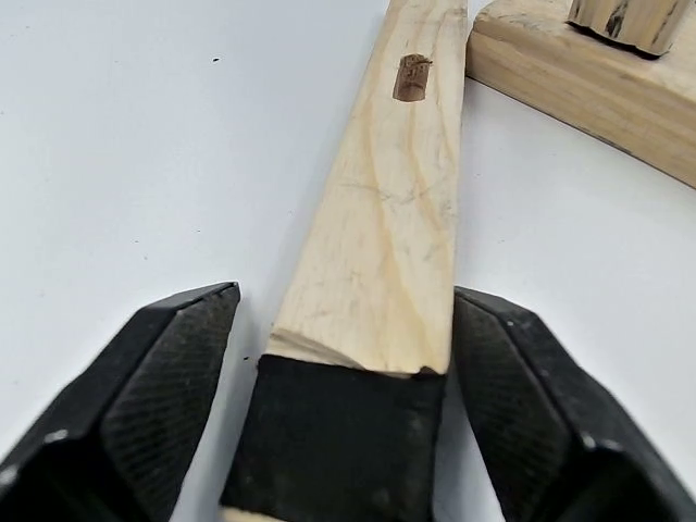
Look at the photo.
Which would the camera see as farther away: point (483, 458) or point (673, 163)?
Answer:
point (673, 163)
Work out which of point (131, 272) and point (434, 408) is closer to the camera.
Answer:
point (434, 408)
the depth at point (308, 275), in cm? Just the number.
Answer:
8
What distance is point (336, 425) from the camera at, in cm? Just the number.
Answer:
7
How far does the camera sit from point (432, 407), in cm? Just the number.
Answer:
7
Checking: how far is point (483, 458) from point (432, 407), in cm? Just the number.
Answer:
2
